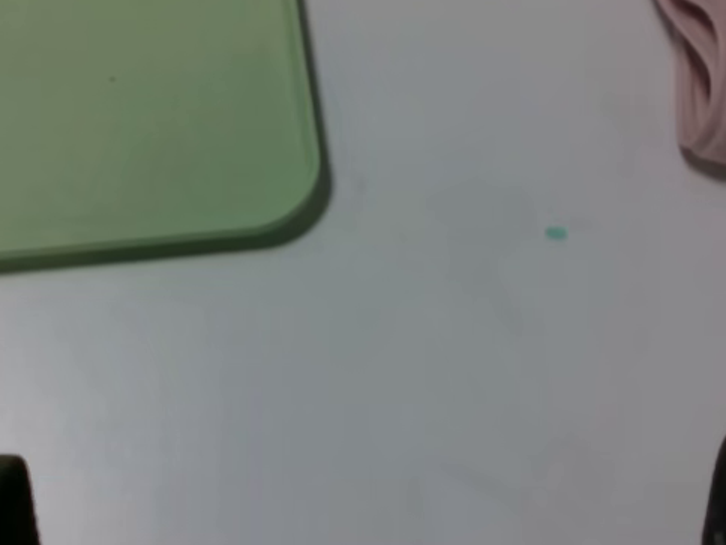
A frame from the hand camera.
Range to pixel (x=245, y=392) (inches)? Approx. 14.0 inches.
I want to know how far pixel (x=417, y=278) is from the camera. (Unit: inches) Approx. 14.9 inches.
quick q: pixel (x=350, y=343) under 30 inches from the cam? Yes.
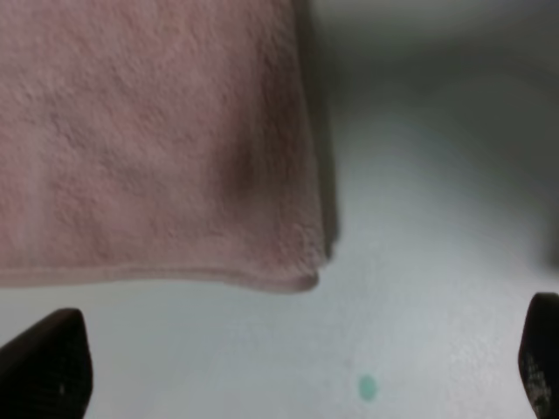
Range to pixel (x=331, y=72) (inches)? Approx. 6.4 inches.
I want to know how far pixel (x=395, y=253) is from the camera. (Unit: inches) Approx. 6.5 inches.
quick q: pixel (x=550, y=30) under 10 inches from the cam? Yes.
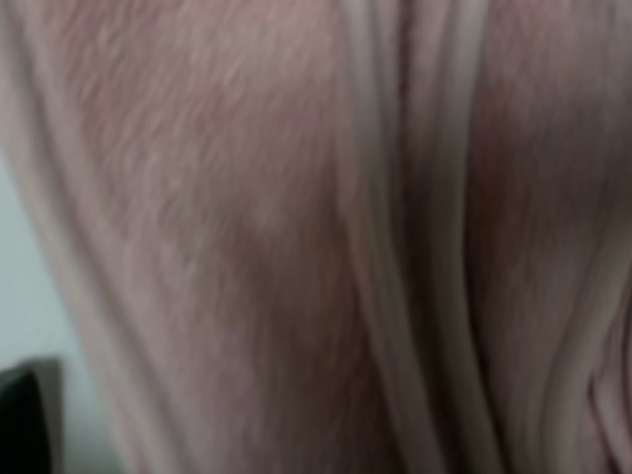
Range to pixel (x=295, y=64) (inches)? Approx. 5.1 inches.
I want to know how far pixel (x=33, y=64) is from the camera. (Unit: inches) Approx. 4.8 inches.
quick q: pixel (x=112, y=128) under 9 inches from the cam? Yes.
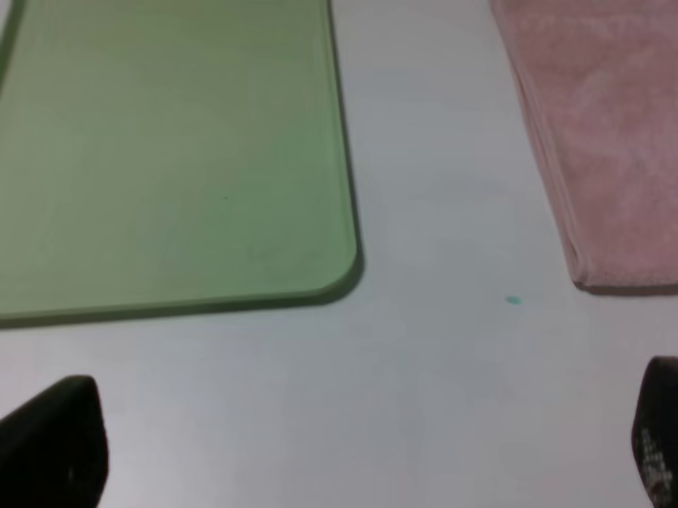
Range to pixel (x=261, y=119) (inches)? Approx. 19.3 inches.
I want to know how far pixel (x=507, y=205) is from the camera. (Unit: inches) Approx. 17.5 inches.
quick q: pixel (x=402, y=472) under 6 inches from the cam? No.
